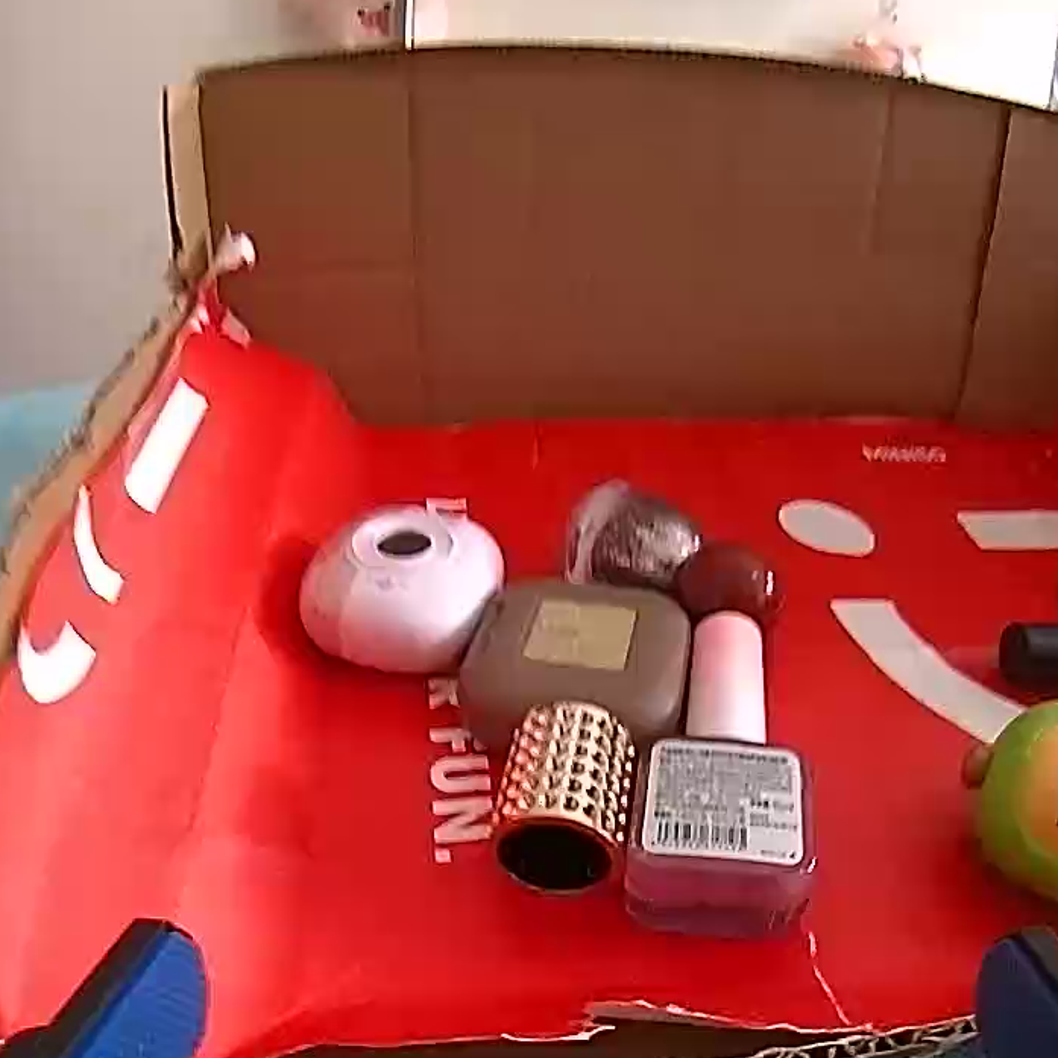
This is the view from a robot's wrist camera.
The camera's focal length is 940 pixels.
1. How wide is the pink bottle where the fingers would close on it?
3.2 cm
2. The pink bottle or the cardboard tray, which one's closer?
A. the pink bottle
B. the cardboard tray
A
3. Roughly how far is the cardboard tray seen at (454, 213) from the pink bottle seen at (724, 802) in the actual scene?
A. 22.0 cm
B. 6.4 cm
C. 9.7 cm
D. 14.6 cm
A
